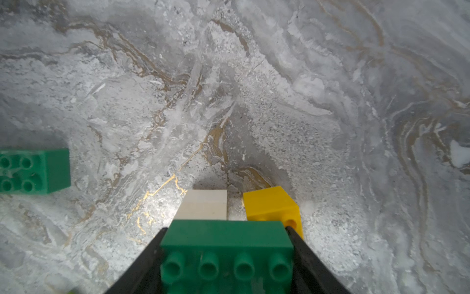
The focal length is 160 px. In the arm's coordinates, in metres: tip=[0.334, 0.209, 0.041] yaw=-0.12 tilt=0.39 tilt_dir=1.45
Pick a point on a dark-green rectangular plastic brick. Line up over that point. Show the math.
Dark-green rectangular plastic brick: at (224, 256)
Spot straight below the gripper: (228, 210)
Gap right in the image ≈ -0.003 m
Gap up in the image ≈ 0.009 m (measured in the arm's xy plane; from this camera angle, the point appears below the landing spot)
Image right, in the arm's axes = (cos(yaw), sin(yaw)) = (cos(-0.12), sin(-0.12)) = (0.993, -0.120)
Image up, in the arm's axes = (-sin(yaw), cos(yaw)) = (0.120, 0.993)
Move = gap right * image right + gap up * image up = -0.003 * (0.993, -0.120) + 0.009 * (0.120, 0.993) = (-0.002, 0.009) m
Target = tip + move = (0.334, 0.209) + (-0.002, 0.009) = (0.332, 0.218) m
Length of the move = sqrt((-0.002)^2 + 0.009^2) = 0.009 m
Lined up before moving (within 0.02 m)? 0.009 < 0.02, so yes
